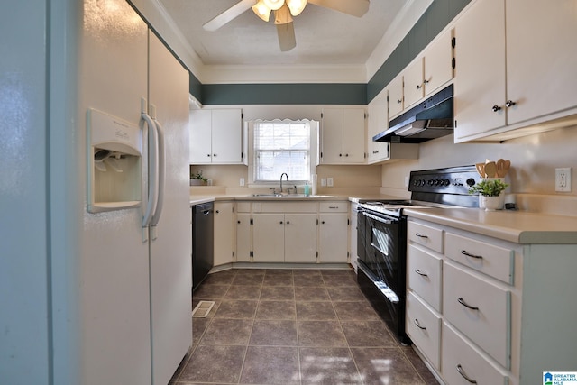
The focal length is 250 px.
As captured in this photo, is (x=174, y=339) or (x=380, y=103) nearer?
(x=174, y=339)

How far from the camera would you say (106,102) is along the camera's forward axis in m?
0.81

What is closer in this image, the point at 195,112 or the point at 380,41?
the point at 380,41

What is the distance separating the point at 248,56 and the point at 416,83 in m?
2.13

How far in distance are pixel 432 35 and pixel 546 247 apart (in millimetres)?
1818

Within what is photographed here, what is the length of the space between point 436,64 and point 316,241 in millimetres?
2130

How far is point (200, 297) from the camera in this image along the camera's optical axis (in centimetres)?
235

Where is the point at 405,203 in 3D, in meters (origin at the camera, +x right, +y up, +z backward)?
(1.13, -0.10, -2.41)

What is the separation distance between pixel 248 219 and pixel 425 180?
1.99 m

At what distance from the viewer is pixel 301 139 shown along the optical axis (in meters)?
3.65

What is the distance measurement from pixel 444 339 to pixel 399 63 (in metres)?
2.42

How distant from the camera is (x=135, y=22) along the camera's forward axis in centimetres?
98

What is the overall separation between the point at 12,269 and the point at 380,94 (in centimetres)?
322

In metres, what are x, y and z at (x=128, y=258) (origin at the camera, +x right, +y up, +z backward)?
(-0.61, -0.25, -0.94)

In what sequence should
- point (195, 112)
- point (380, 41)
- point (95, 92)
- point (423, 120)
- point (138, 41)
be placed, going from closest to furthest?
point (95, 92)
point (138, 41)
point (423, 120)
point (380, 41)
point (195, 112)

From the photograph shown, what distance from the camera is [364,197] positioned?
297 cm

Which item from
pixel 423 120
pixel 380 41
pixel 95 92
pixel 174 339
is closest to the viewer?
pixel 95 92

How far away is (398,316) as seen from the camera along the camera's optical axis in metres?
1.68

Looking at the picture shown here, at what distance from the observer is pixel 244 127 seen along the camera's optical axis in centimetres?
353

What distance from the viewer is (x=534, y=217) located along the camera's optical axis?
115 cm

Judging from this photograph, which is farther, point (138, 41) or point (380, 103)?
point (380, 103)

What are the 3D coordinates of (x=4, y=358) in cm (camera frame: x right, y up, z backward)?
(-82, -48, -71)

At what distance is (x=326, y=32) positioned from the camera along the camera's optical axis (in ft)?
8.88
